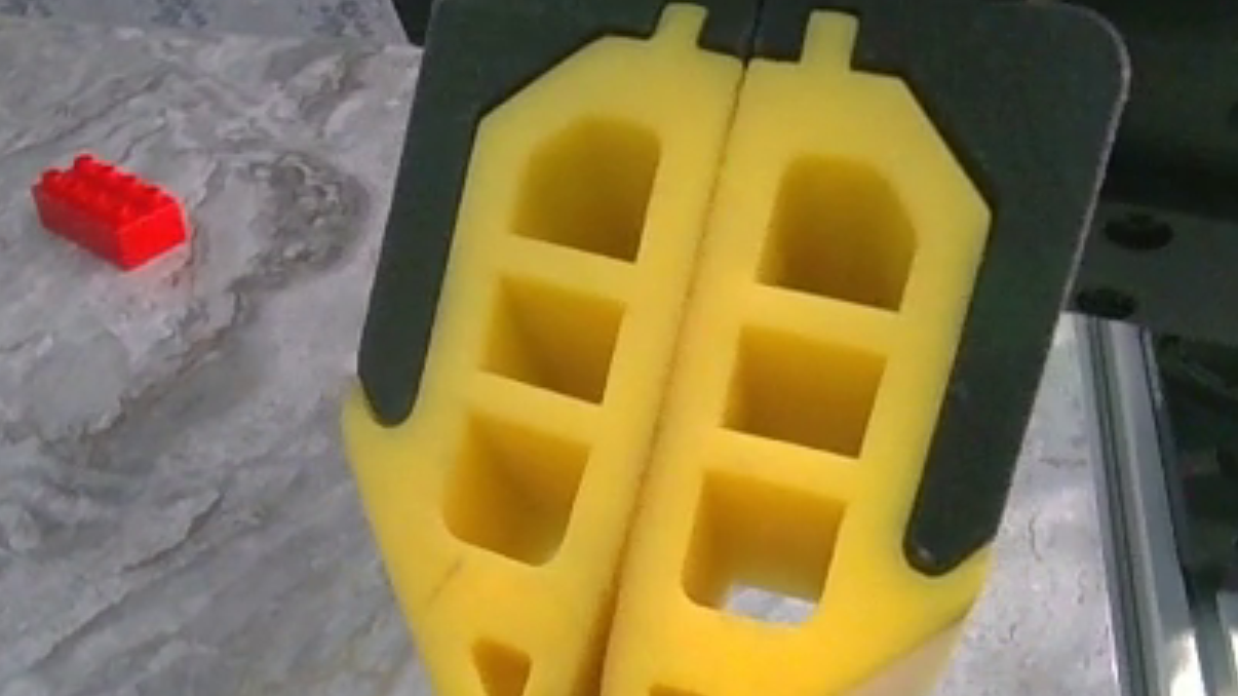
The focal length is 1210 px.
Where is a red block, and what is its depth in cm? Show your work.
Pixel: (130, 220)
Opposite edges: (90, 250), (128, 176)
Size in pixels = √((128 - 90)² + (250 - 176)²) = 83 px
Physical size ≈ 3.5 cm
Distance from the camera = focal length × physical size / size in pixels = 1210 × 3.5 / 83 = 51.0 cm
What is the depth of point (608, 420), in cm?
9.2
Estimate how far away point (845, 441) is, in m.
0.096
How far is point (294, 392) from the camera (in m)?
0.427
